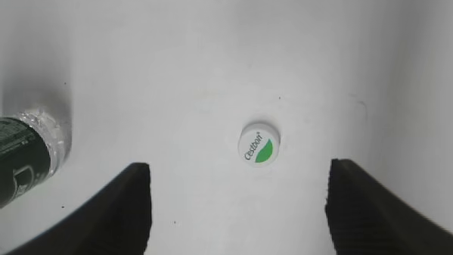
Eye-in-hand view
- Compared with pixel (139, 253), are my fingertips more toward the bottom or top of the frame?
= Top
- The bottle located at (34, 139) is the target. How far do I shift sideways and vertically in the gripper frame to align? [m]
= 0.149 left / 0.060 down
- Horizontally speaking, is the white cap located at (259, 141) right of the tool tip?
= Yes
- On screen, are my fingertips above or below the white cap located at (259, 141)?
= Below
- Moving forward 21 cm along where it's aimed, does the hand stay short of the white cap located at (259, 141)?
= No
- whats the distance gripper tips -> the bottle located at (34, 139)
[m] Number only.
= 0.217
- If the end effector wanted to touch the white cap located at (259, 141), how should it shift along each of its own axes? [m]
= 0.017 right / 0.064 down / 0.145 forward
